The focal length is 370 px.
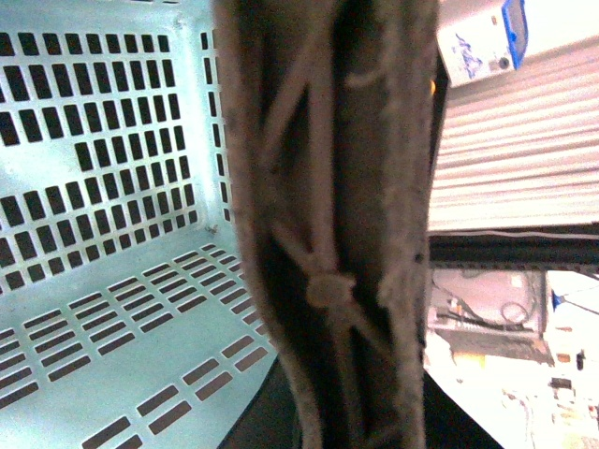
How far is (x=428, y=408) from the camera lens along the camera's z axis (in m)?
0.061

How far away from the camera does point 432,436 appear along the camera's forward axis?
5.6 centimetres
